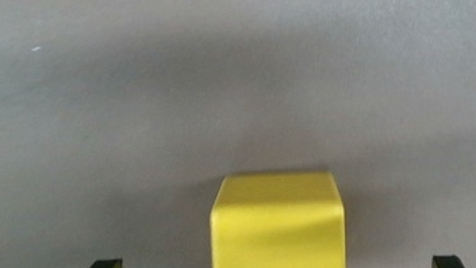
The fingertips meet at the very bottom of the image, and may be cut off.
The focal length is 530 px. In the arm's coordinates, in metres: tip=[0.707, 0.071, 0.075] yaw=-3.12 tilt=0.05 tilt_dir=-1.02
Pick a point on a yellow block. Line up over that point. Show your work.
Yellow block: pixel (277, 224)
Going straight down, the gripper lands at: (285, 233)
Gap right in the picture ≈ -0.002 m
Gap up in the picture ≈ 0.003 m
Picture right, in the arm's axes = (cos(yaw), sin(yaw)) = (cos(-3.12), sin(-3.12)) = (-1.000, -0.022)
Picture up, in the arm's axes = (-sin(yaw), cos(yaw)) = (0.022, -1.000)
Move = gap right × picture right + gap up × picture up = -0.002 × (-1.000, -0.022) + 0.003 × (0.022, -1.000) = (0.002, -0.003) m
Goal = tip + move = (0.707, 0.071) + (0.002, -0.003) = (0.709, 0.068) m
Distance to move = √(0.002² + (-0.003)²) = 0.004 m
Lined up before the move (within 0.02 m)? 0.004 < 0.02, so yes
